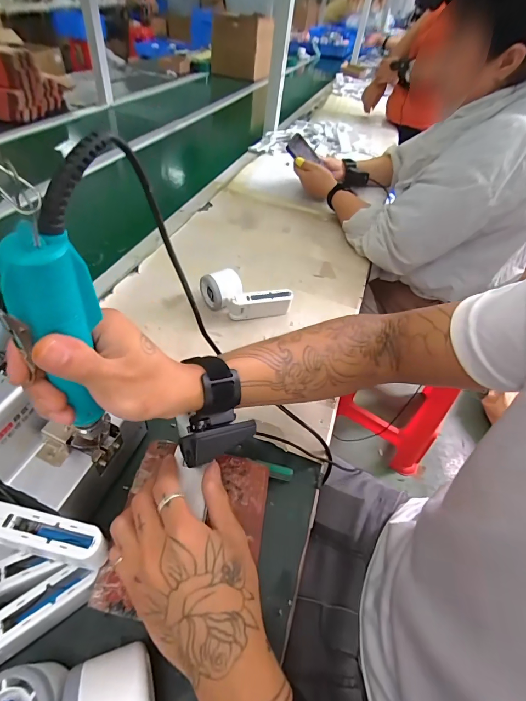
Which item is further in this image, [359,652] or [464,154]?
[464,154]

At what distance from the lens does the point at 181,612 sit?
24.9cm

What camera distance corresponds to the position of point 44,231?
16.5 centimetres

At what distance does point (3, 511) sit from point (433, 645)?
14.79 inches

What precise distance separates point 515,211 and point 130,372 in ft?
2.451

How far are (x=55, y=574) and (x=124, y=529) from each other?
0.074 m

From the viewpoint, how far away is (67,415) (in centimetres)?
24.5

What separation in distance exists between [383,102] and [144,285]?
2222 mm

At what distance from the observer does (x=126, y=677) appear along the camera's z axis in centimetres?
26.4

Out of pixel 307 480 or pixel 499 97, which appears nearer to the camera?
pixel 307 480

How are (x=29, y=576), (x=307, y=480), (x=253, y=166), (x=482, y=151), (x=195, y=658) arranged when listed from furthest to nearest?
(x=253, y=166)
(x=482, y=151)
(x=307, y=480)
(x=29, y=576)
(x=195, y=658)

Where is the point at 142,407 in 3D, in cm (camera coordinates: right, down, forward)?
(-9.0, 4.0, 25.7)

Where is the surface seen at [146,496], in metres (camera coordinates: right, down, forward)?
(-0.099, 0.120, 0.297)

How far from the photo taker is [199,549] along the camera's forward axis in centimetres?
25.9

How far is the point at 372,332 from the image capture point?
14.73 inches

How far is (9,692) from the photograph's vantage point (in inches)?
9.45

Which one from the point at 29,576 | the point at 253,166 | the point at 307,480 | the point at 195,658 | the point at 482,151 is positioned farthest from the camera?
the point at 253,166

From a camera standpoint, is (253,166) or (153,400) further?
(253,166)

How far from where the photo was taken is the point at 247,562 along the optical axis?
0.284 meters

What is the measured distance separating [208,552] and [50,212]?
24.4 cm

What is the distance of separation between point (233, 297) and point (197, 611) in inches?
15.60

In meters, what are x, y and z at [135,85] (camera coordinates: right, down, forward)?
(-0.783, -1.633, 1.965)

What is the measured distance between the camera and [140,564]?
0.264 meters
